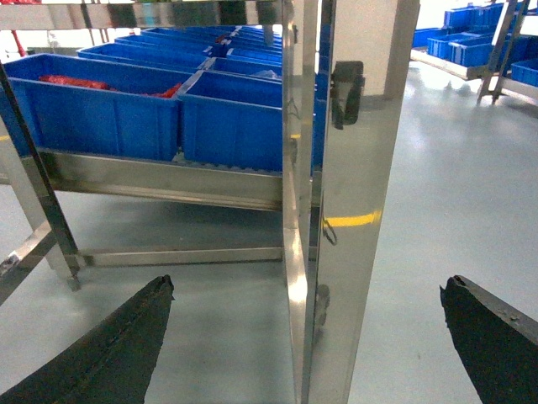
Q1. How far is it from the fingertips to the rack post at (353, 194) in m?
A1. About 0.107 meters

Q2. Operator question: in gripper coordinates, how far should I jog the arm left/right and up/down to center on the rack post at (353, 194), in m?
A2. Right: 0.036 meters; down: 0.020 meters

